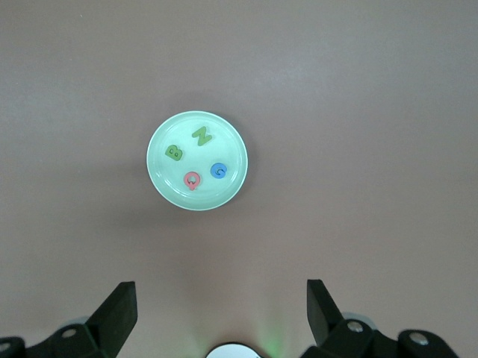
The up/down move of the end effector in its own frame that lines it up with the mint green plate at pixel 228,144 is 8.3 centimetres up.
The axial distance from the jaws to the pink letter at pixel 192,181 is 43.3 centimetres.
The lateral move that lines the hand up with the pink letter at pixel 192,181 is 8.4 centimetres to the left.
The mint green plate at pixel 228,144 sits 43.4 centimetres from the gripper's fingertips.
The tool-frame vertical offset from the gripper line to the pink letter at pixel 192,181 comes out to 0.7 centimetres up.
